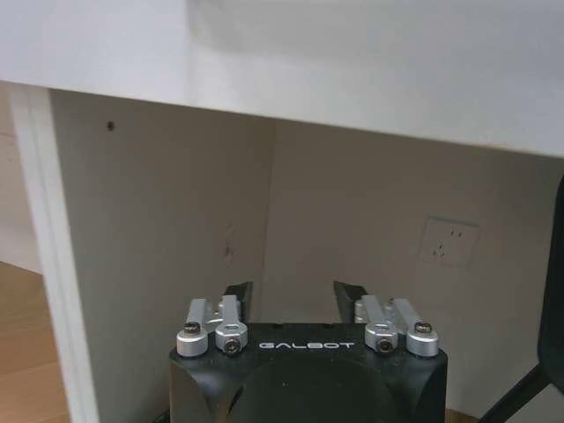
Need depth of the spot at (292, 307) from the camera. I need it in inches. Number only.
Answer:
29.5
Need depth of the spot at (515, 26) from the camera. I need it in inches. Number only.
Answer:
4.6
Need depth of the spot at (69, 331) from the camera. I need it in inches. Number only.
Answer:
11.6
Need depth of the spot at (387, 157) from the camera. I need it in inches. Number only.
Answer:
22.4
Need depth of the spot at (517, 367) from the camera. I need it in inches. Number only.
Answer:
24.6
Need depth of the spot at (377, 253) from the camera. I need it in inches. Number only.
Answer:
24.8
